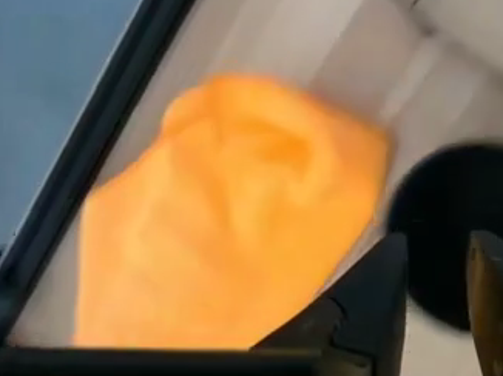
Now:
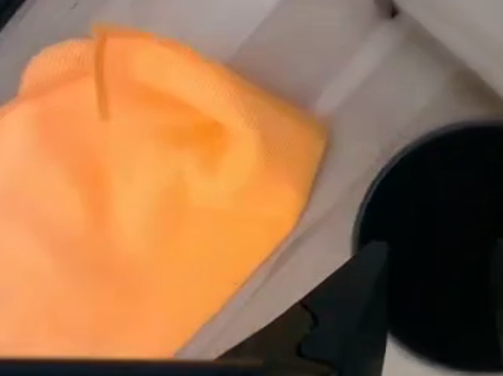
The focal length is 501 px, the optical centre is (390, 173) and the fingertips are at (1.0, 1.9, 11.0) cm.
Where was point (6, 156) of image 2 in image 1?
[158, 181]
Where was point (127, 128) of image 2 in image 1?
[237, 151]
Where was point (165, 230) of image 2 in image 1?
[272, 227]
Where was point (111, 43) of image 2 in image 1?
[221, 86]
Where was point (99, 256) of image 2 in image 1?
[226, 252]
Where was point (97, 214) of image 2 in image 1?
[222, 219]
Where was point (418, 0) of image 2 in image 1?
[449, 18]
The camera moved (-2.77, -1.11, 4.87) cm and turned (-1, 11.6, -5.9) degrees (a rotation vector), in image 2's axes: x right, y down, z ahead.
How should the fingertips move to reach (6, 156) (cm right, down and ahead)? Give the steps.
Match in image 1: (158, 181)
Lens distortion: small
Without the rotation = (158, 181) rotated by (1, -11.6, 5.9) degrees = (21, 140)
Parallax in y = 140 - 156 = -16 px
Pixels from centre = 140 - 173 = -33 px
Depth = (focal length * move down - pixels from centre * move ahead) / parallax = (501 * (-1.11) - (-33) * 4.87) / (-16) = (-556.11 - (-160.71)) / (-16) = -395.4 / (-16) = 24.7 cm
Right of the camera: about -19.2 cm
Down from the camera: about -0.8 cm
From the fingertips = (right, down, depth) - fingertips = (-19.2, -0.8, 24.7) - (1.0, 1.9, 11.0) = (-20.2, -2.7, 13.7) cm
Would the fingertips close on that exact spot? no
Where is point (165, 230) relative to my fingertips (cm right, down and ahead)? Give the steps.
Match in image 1: (272, 227)
Lens distortion: small
Without the rotation = (272, 227) rotated by (1, -11.6, 5.9) degrees = (153, 203)
Parallax in y = 203 - 230 = -27 px
Pixels from centre = 203 - 173 = 30 px
Depth = (focal length * move down - pixels from centre * move ahead) / parallax = (501 * (-1.11) - 30 * 4.87) / (-27) = (-556.11 - 146.1) / (-27) = -702.21 / (-27) = 26.0 cm
Right of the camera = (x - centre x) * depth / focal length = (165 - 390) * 26.0 / 501 = -11.7 cm
Down from the camera = (y - centre y) * depth / focal length = (230 - 173) * 26.0 / 501 = 3.0 cm
From the fingertips = (right, down, depth) - fingertips = (-11.7, 3.0, 26.0) - (1.0, 1.9, 11.0) = (-12.7, 1.1, 15.0) cm
Would the fingertips close on that exact spot? no
